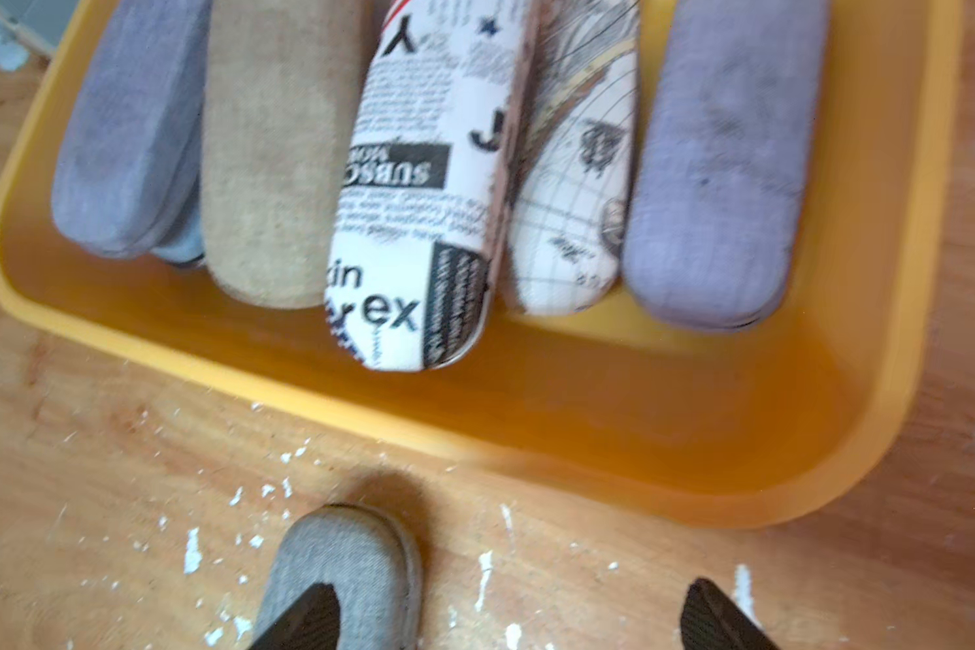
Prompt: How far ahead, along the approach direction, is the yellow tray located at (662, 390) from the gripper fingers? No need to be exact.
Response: roughly 10 cm

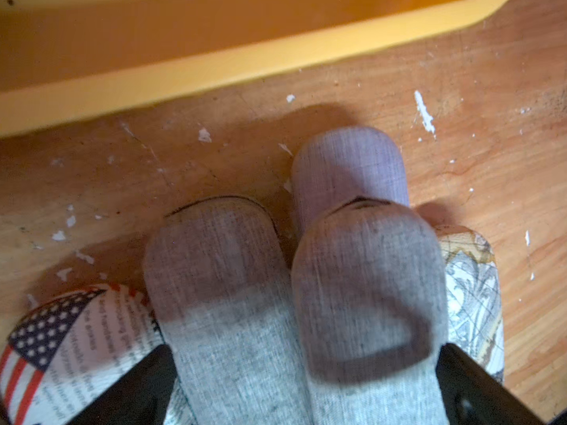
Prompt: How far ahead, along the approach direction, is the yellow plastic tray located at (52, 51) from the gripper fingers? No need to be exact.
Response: roughly 7 cm

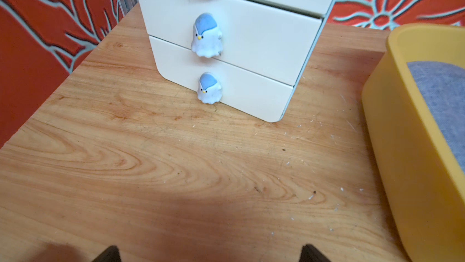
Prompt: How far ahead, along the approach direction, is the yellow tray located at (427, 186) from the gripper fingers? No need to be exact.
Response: roughly 4 cm

